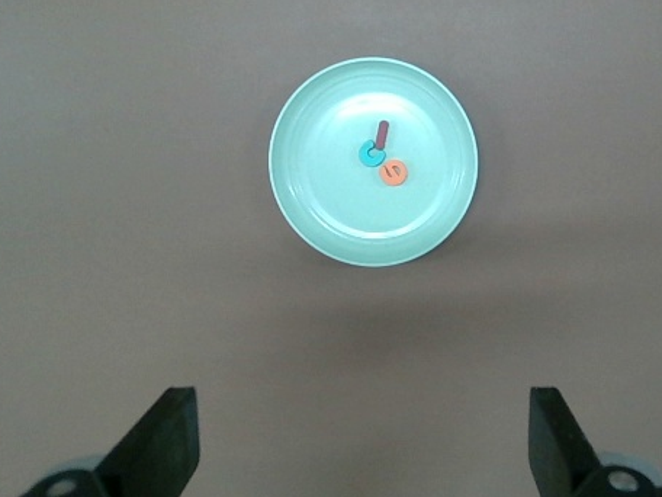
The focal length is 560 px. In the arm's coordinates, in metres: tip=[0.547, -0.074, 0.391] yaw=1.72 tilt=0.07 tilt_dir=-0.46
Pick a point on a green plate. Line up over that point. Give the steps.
Green plate: at (324, 195)
Going straight down, the gripper lands at: (407, 191)
Error right in the picture ≈ -0.080 m
Error up in the picture ≈ -0.003 m
Picture right, in the arm's axes = (cos(yaw), sin(yaw)) = (cos(1.72), sin(1.72)) = (-0.149, 0.989)
Picture up, in the arm's axes = (-sin(yaw), cos(yaw)) = (-0.989, -0.149)
Move = error right × picture right + error up × picture up = -0.080 × (-0.149, 0.989) + (-0.003) × (-0.989, -0.149) = (0.015, -0.079) m
Goal = tip + move = (0.547, -0.074) + (0.015, -0.079) = (0.562, -0.153) m
Distance to move = √(0.015² + (-0.079)²) = 0.080 m
Lined up before the move (within 0.02 m)? 0.080 ≥ 0.02, so no
